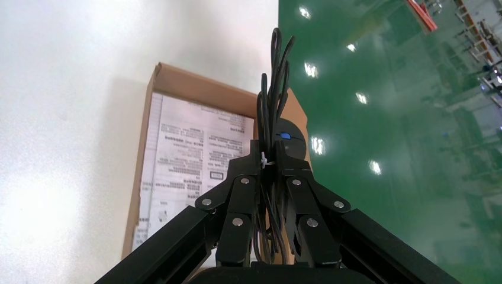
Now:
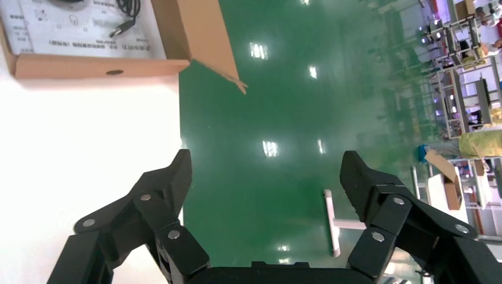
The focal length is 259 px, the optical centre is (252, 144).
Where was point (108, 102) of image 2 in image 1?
out of view
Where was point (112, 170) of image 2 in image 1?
out of view
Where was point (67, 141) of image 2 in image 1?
out of view
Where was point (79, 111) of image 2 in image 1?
out of view
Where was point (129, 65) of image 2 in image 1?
hidden
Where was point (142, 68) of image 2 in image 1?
hidden
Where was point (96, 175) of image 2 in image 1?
out of view
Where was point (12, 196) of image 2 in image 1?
out of view
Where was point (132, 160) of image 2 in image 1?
out of view
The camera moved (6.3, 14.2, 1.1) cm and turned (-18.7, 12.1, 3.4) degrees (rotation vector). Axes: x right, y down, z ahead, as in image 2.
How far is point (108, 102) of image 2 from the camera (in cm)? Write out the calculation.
In image 1: out of view, so can't triangulate
Depth: about 29.0 cm
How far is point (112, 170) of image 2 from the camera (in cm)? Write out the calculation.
In image 1: out of view, so can't triangulate
Depth: about 28.4 cm
